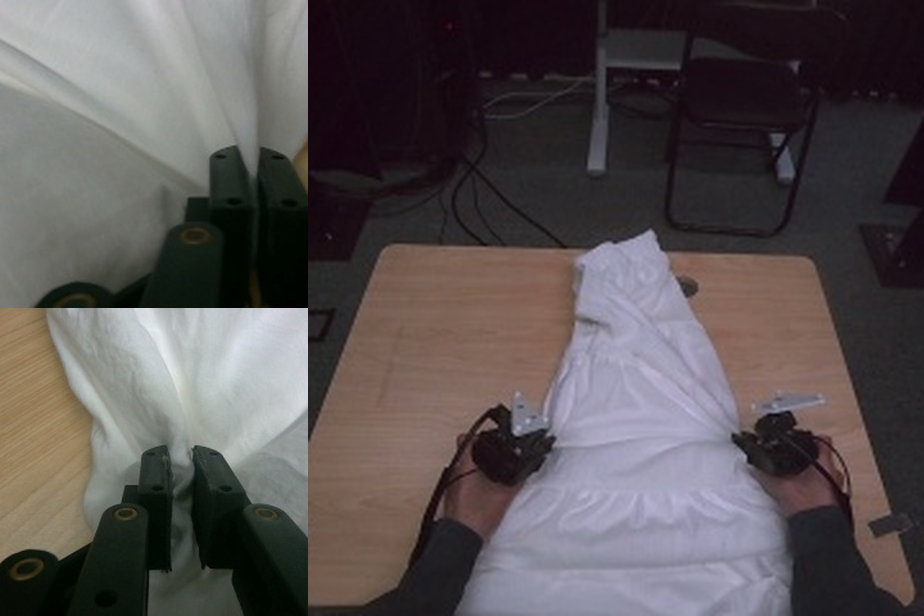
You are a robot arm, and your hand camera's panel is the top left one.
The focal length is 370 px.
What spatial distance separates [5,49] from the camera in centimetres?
17.9

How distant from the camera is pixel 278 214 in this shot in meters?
0.071

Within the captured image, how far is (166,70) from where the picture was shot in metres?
0.142

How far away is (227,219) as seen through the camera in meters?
0.076

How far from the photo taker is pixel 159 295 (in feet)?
0.194

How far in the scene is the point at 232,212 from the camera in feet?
0.247

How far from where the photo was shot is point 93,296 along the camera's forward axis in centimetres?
6.3

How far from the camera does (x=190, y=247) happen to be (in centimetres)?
6.8
